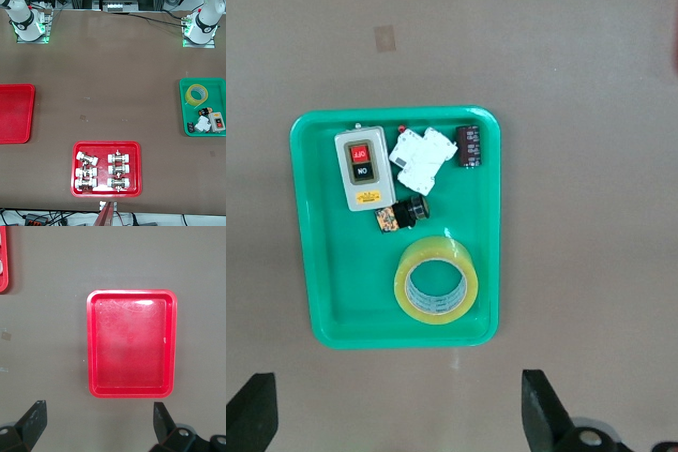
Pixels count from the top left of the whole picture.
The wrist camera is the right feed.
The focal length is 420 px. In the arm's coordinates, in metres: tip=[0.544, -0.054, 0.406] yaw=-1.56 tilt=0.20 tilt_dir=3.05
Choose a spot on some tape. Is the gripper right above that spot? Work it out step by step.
Tape: pixel (437, 279)
Where the gripper would land: (424, 187)
Error right in the picture ≈ 0.014 m
Error up in the picture ≈ -0.141 m
Picture right, in the arm's axes = (cos(yaw), sin(yaw)) = (cos(-1.56), sin(-1.56)) = (0.011, -1.000)
Picture up, in the arm's axes = (-sin(yaw), cos(yaw)) = (1.000, 0.011)
Move = error right × picture right + error up × picture up = 0.014 × (0.011, -1.000) + (-0.141) × (1.000, 0.011) = (-0.141, -0.016) m
New position = tip + move = (0.544, -0.054) + (-0.141, -0.016) = (0.403, -0.070) m
Distance to move = √((-0.141)² + (-0.016)²) = 0.142 m
Lined up (within 0.02 m)? 0.142 ≥ 0.02, so no
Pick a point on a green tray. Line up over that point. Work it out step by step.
Green tray: pixel (328, 283)
Where the gripper would land: (424, 187)
Error right in the picture ≈ -0.142 m
Error up in the picture ≈ -0.142 m
Picture right, in the arm's axes = (cos(yaw), sin(yaw)) = (cos(-1.56), sin(-1.56)) = (0.011, -1.000)
Picture up, in the arm's axes = (-sin(yaw), cos(yaw)) = (1.000, 0.011)
Move = error right × picture right + error up × picture up = -0.142 × (0.011, -1.000) + (-0.142) × (1.000, 0.011) = (-0.144, 0.140) m
New position = tip + move = (0.544, -0.054) + (-0.144, 0.140) = (0.400, 0.086) m
Distance to move = √((-0.144)² + 0.140²) = 0.201 m
Lined up before moving (within 0.02 m)? 0.201 ≥ 0.02, so no
